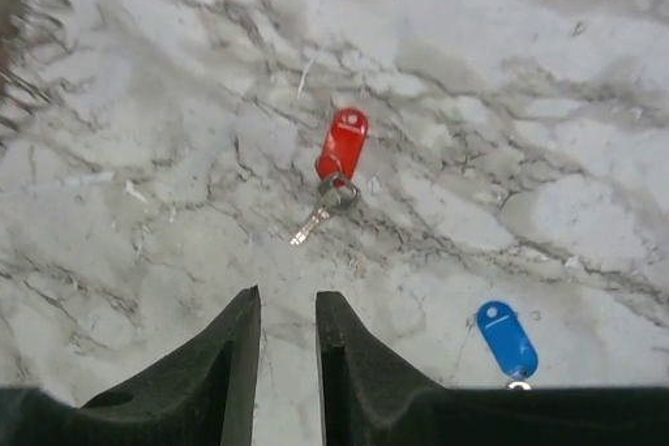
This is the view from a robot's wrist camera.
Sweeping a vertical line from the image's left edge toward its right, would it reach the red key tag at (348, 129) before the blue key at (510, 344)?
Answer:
Yes.
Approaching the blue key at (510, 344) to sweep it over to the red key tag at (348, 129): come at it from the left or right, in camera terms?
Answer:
Right.
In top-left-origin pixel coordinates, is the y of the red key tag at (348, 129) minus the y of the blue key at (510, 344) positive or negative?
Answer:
Negative.
